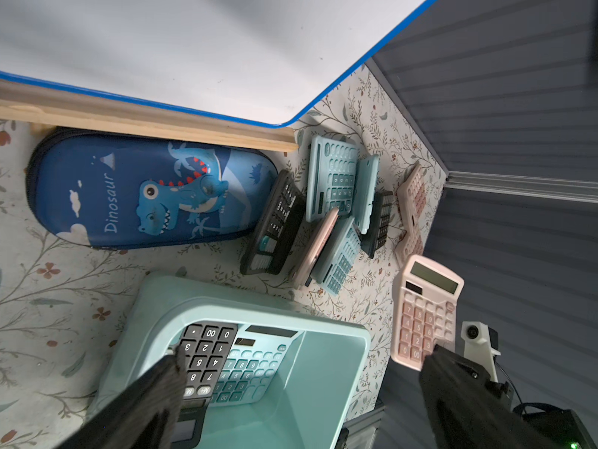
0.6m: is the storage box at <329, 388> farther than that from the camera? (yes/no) No.
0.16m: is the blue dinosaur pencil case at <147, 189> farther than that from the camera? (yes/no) Yes.
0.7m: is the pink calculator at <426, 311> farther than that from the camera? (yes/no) No.
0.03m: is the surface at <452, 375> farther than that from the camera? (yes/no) Yes.
